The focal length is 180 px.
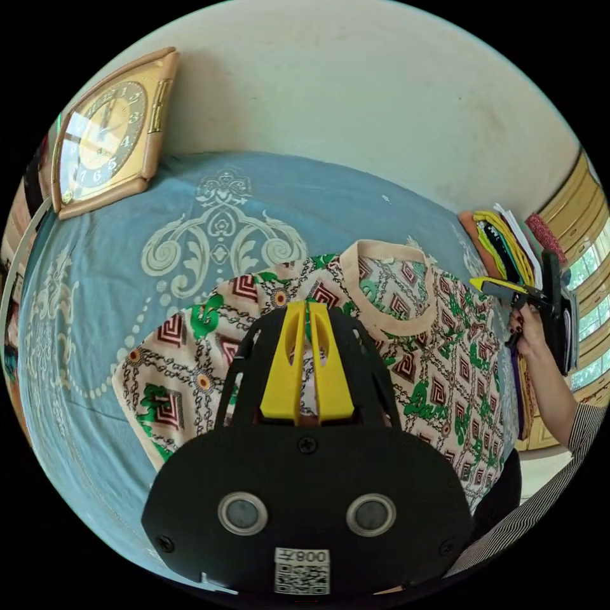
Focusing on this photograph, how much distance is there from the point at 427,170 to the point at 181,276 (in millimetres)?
724

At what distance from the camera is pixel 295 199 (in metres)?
0.273

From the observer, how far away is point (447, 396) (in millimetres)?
207

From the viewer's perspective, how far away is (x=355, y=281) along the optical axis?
0.235 metres

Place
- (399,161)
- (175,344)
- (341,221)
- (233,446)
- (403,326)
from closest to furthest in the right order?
(233,446) < (175,344) < (403,326) < (341,221) < (399,161)

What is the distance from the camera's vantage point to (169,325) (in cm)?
15.4

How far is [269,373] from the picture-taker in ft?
0.244

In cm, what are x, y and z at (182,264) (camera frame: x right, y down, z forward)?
(-15.2, -5.6, 18.3)

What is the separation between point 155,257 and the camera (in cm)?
17.5

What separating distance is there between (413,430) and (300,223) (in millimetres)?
335

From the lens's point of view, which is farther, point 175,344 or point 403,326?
point 403,326

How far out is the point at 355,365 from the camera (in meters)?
0.078

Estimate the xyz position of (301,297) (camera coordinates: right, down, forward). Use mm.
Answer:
(-6, -16, 204)

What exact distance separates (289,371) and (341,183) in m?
0.410

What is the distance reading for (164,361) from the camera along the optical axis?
140 mm

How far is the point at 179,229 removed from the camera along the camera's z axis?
0.650 ft

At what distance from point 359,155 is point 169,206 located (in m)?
0.467

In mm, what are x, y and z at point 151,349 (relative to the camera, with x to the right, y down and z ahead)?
(-158, 40, 138)

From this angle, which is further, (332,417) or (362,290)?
(362,290)

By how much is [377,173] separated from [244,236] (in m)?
0.462

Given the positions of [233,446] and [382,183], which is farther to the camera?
[382,183]

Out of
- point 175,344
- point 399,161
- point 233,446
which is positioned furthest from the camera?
point 399,161

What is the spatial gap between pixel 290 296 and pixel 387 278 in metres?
0.158
